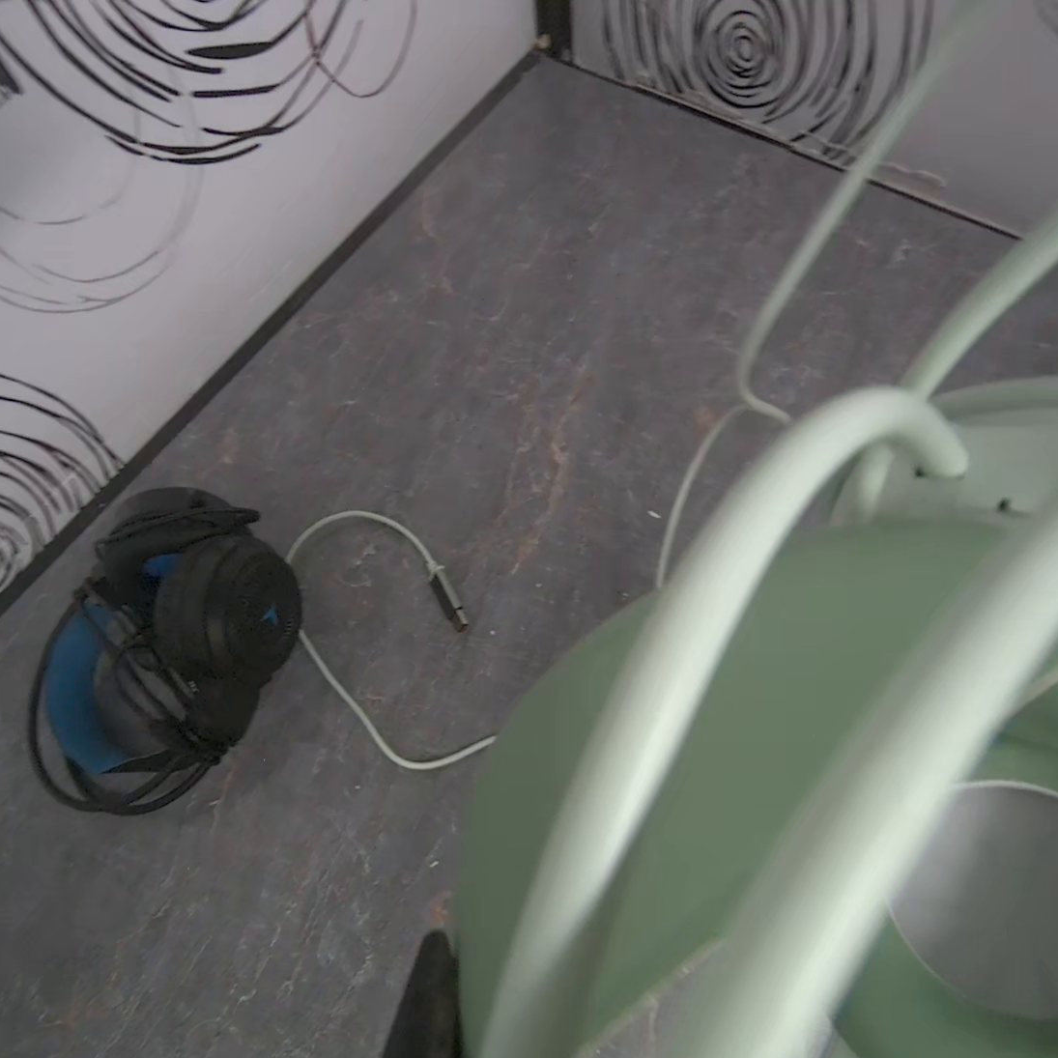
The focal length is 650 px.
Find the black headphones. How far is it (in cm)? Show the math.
Pixel: (177, 634)
Opposite edges: (89, 809), (238, 507)
Apparent span = √((238 - 89)² + (809 - 507)²) = 337 px
Real span ≈ 23.2 cm
Depth = focal length · real span / apparent span = 650 · 23.2 / 337 = 44.7 cm
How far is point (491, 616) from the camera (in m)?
0.47
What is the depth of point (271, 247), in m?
0.61
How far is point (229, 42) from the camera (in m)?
0.49
